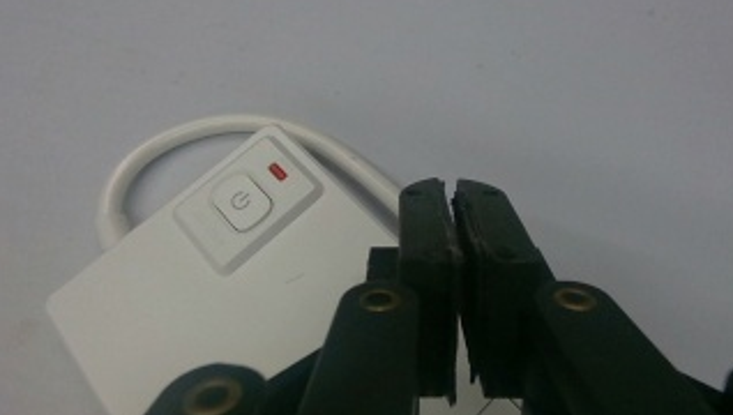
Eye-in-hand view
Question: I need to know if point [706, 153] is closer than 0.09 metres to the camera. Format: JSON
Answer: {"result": false}

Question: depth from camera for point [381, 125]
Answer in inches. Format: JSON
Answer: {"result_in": 7.4}

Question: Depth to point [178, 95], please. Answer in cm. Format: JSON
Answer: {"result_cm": 20.7}

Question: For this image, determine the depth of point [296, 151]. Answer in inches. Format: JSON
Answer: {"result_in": 6.3}

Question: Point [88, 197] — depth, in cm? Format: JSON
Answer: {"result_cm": 19.2}

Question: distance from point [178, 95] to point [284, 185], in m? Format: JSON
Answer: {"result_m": 0.083}

